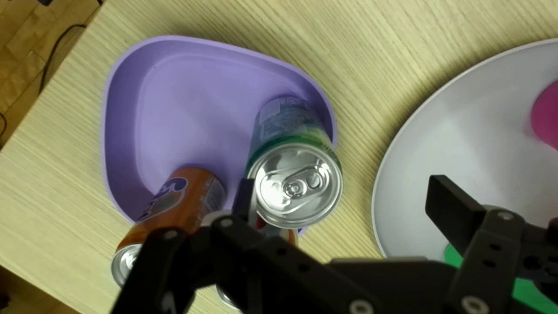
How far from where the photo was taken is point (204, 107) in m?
0.271

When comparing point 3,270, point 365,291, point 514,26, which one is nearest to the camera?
point 365,291

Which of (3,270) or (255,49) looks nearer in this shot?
(255,49)

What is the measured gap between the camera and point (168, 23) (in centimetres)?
24.6

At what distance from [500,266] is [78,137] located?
1.051 ft

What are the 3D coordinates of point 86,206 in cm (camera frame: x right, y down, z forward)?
(-19.7, 5.0, 32.2)

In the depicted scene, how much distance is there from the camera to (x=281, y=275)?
8.4cm

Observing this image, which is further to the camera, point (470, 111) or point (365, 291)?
point (470, 111)

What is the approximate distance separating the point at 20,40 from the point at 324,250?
3.903ft

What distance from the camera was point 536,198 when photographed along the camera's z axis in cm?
29.0

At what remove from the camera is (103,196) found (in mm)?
316

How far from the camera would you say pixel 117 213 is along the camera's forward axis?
32.4cm

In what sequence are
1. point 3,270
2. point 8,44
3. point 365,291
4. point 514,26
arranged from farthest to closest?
point 3,270 → point 8,44 → point 514,26 → point 365,291

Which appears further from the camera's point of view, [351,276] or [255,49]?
[255,49]

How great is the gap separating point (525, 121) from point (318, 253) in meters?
0.218

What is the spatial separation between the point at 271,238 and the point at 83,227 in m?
0.314

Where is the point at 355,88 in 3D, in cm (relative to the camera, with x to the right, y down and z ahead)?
(6.1, -5.6, 26.1)

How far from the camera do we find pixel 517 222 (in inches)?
4.49

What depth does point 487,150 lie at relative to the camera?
27.4 centimetres

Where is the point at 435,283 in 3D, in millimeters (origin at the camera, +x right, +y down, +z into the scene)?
(43, 35, 89)

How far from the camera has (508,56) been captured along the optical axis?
0.798 feet

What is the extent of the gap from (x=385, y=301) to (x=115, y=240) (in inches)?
13.01

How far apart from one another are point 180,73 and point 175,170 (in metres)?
0.088
